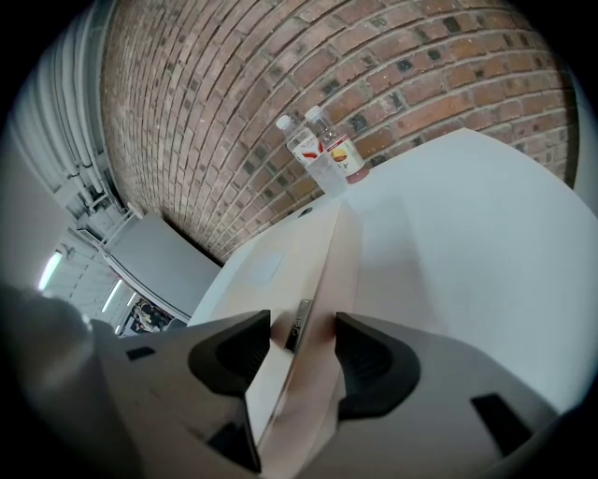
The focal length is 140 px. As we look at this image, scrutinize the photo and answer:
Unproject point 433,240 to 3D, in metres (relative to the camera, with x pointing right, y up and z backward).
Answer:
(0.141, 0.002, -0.119)

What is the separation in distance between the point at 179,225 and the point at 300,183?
121.0 centimetres

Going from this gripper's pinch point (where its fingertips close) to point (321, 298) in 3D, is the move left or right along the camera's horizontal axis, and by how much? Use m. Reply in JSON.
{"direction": "right", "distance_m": 0.022}

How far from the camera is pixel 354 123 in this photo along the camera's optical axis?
274mm

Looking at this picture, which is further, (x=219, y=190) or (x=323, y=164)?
(x=219, y=190)

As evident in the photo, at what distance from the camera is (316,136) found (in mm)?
277

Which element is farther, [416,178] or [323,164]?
[323,164]

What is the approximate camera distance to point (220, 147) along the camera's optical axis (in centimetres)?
41.5

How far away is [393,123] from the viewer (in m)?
0.24

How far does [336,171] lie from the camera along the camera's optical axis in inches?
12.37

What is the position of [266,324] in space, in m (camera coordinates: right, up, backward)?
(-0.025, -0.058, -0.091)

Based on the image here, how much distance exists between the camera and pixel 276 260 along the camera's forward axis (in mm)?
142

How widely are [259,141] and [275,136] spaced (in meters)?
0.06

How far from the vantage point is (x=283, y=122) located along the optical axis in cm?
25.7

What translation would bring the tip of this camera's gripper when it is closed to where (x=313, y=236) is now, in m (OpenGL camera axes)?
(0.018, 0.059, -0.026)

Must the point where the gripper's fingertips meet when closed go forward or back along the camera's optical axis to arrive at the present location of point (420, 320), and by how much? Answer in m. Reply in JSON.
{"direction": "back", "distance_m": 0.019}

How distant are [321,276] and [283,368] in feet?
0.23

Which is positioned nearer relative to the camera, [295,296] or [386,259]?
[295,296]

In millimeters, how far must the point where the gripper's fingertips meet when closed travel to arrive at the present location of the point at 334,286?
38

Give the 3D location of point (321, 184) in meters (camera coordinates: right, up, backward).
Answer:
(0.052, 0.147, -0.343)

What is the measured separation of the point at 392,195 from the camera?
0.677 feet

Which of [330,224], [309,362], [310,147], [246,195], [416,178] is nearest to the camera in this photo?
[309,362]

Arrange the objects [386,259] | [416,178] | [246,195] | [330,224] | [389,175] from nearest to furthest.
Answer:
[330,224]
[386,259]
[416,178]
[389,175]
[246,195]

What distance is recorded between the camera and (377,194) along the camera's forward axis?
239 millimetres

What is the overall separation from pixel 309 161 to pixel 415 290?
1.004ft

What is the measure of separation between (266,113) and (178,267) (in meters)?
1.22

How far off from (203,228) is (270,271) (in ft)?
3.37
